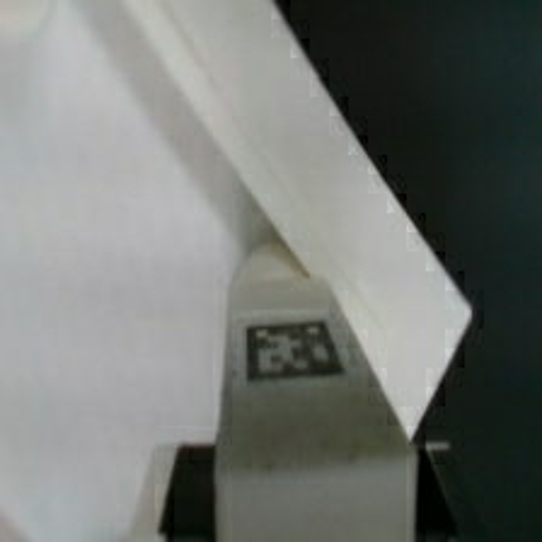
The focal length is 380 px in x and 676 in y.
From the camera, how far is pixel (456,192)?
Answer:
I'd estimate 14.4 centimetres.
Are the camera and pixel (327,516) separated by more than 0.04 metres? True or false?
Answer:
true
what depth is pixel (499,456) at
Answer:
It's about 15.8 centimetres away.
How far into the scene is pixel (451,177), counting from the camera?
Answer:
Maybe 14.3 centimetres.
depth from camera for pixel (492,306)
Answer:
I'd estimate 15.0 centimetres.
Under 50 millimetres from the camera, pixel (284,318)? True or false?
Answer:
false
